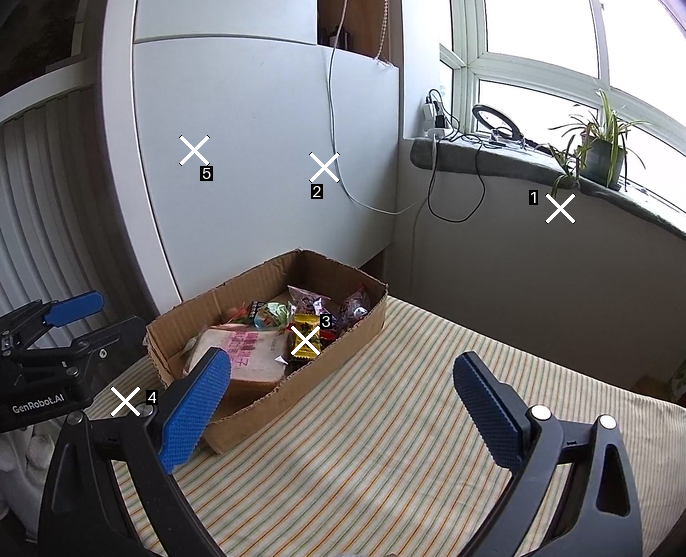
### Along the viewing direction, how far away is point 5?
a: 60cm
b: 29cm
b

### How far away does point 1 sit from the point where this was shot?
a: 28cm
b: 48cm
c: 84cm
b

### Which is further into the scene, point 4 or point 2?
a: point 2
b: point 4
a

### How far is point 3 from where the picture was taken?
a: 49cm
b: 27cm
b

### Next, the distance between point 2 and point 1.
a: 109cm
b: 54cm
b

